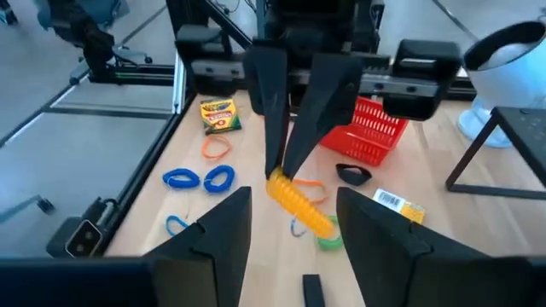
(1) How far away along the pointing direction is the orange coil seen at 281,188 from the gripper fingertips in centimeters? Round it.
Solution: ~3 cm.
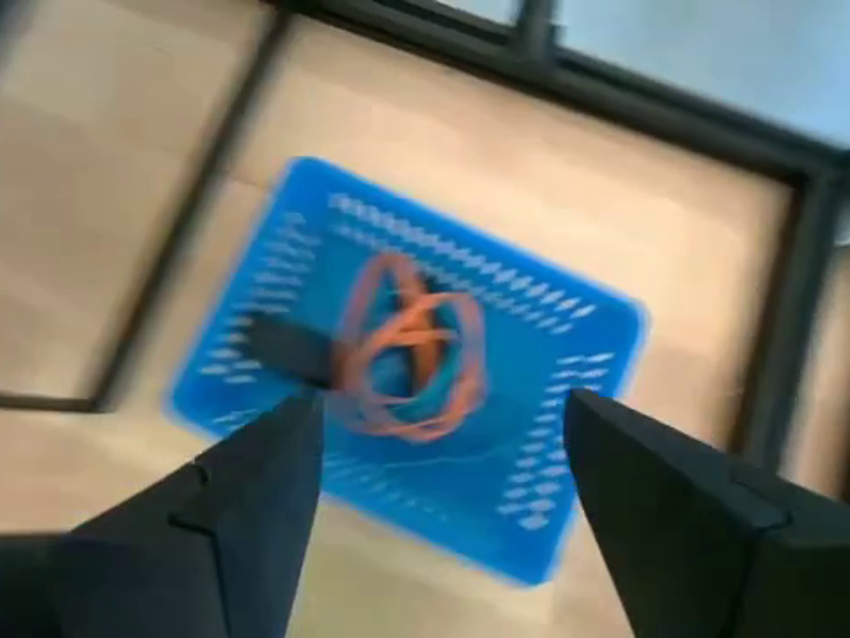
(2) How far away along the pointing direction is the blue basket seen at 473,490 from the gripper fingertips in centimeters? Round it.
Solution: ~12 cm.
